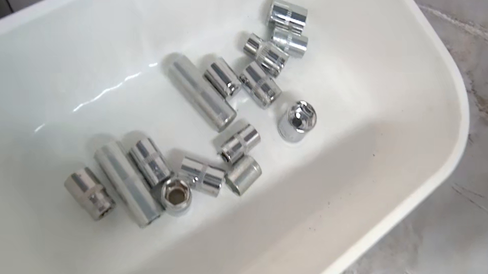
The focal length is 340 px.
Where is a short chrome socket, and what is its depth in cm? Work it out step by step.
Position in the image: (244, 139)
Edges: (222, 158), (256, 130)
Apparent span = √((256 - 222)² + (158 - 130)²) = 44 px
Real span ≈ 2.7 cm
Distance from the camera = focal length × real span / apparent span = 340 × 2.7 / 44 = 20.9 cm
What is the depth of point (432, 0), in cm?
27.3
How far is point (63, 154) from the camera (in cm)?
19.5
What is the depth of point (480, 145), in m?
0.256
